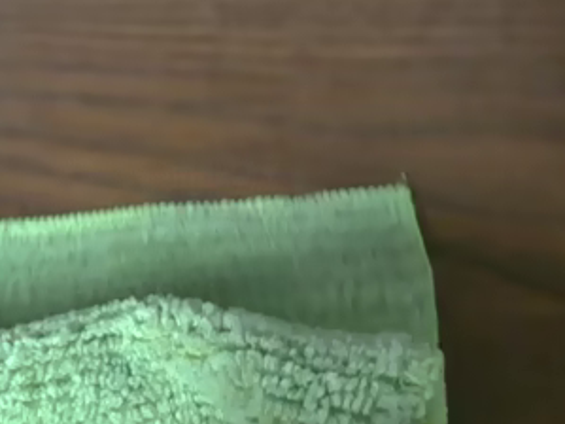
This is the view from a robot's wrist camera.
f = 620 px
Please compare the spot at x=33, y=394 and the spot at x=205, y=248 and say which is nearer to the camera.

The spot at x=33, y=394

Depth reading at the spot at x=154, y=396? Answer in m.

~0.14m

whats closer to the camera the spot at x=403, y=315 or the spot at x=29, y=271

The spot at x=403, y=315

